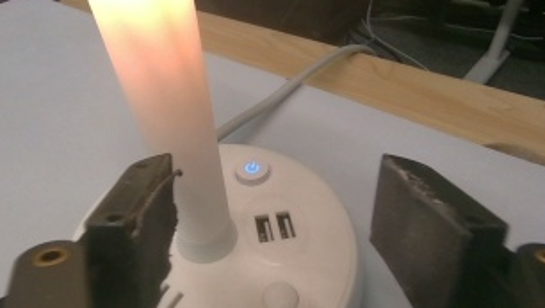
1. Give the pixel coordinates of a blue-lit power button.
253,170
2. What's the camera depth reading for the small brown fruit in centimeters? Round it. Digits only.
Not in this picture.
3. Give the pixel coordinates of a glowing stem.
162,84
